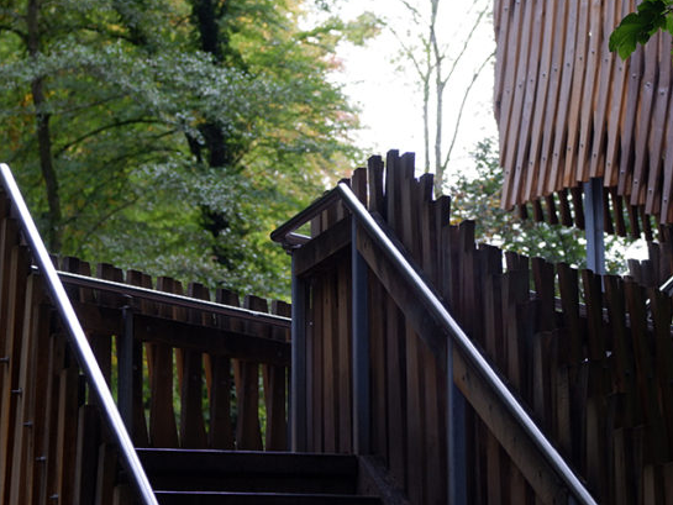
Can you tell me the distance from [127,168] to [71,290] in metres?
13.3

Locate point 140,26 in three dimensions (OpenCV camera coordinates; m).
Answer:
(-2.83, -3.27, 19.95)

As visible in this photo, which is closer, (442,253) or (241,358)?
(442,253)

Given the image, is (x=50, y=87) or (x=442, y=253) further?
(x=50, y=87)

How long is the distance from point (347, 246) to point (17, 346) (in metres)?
1.62

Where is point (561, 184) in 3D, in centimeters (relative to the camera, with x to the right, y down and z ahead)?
(196, -59, 1184)

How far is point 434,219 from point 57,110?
549 inches

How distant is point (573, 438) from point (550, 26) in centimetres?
828

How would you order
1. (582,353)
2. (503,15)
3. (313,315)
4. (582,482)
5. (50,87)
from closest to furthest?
(582,482), (582,353), (313,315), (503,15), (50,87)

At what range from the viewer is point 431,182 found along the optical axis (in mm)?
5722

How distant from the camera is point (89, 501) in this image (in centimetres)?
450

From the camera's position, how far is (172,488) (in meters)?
5.48

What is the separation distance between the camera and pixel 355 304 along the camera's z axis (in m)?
5.93

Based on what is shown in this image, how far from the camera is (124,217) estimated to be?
19.9m

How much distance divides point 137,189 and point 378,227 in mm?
13940

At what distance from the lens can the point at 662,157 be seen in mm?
10594

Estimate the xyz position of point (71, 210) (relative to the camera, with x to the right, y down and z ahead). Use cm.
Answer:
(-387, -62, 2034)

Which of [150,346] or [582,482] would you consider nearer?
[582,482]

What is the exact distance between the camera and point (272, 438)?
7217mm

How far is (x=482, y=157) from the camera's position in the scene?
72.4 feet

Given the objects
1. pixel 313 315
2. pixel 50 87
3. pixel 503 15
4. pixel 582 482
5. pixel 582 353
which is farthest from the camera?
pixel 50 87

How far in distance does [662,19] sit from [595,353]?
1640mm

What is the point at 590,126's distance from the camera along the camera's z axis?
11532 millimetres
